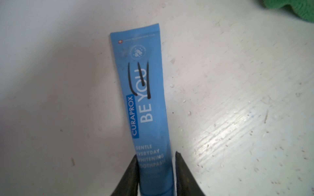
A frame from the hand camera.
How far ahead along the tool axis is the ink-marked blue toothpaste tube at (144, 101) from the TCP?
0.013m

